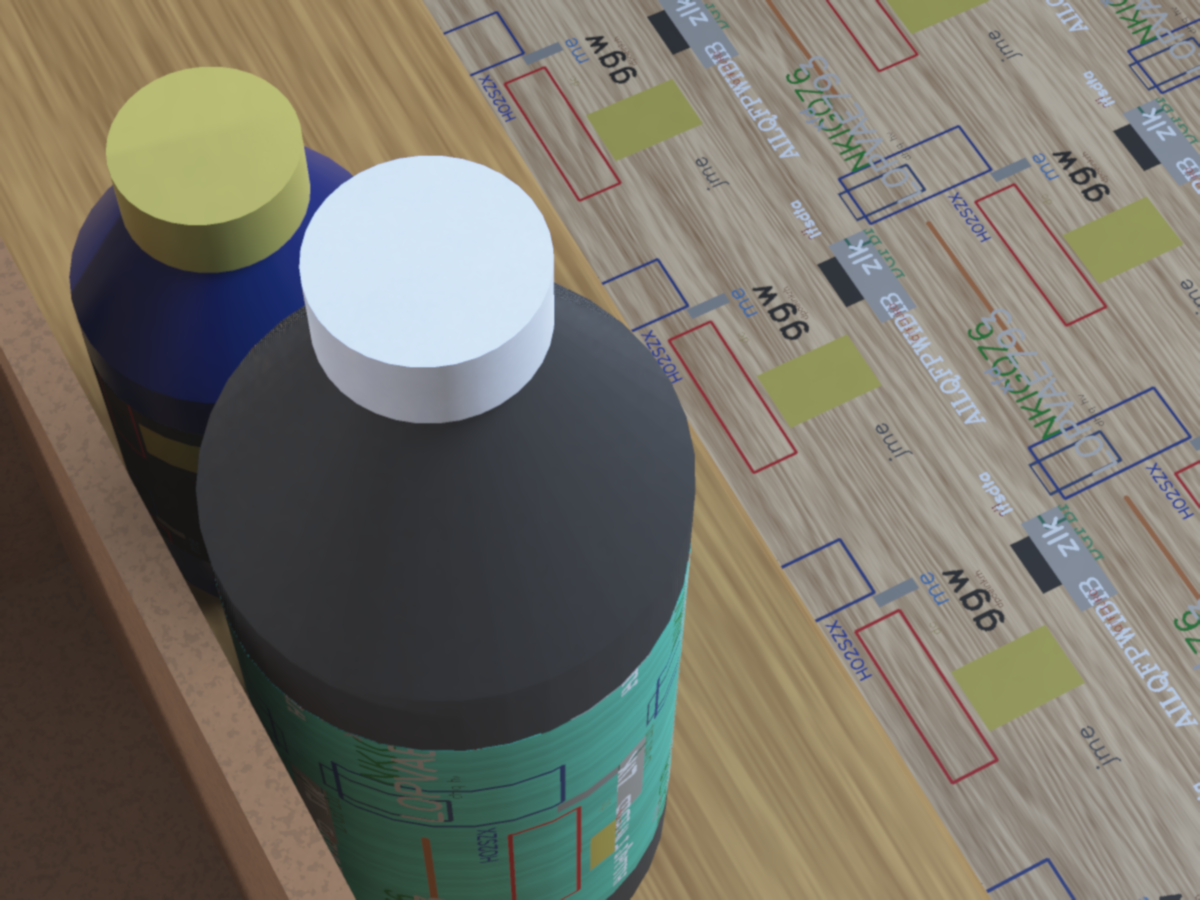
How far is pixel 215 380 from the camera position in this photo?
387mm

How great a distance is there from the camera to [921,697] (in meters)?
1.187

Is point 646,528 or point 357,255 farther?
point 646,528

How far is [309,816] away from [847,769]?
0.156 meters

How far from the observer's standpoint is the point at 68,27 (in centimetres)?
52.2

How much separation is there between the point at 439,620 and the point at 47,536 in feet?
0.516

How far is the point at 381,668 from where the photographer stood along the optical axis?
1.033ft

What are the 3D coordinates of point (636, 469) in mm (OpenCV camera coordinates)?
(5, 3, 319)

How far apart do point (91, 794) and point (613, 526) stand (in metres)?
0.158

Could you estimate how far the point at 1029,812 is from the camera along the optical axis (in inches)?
45.61

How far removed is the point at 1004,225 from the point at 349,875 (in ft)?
3.236

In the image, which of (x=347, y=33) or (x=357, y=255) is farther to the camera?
(x=347, y=33)

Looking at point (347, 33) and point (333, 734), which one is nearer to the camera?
point (333, 734)

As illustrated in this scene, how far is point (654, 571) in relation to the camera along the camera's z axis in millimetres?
323

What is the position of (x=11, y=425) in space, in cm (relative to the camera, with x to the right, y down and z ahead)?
(-9.9, -0.4, 41.1)

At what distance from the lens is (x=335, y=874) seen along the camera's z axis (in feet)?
0.999

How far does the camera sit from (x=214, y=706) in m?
0.316
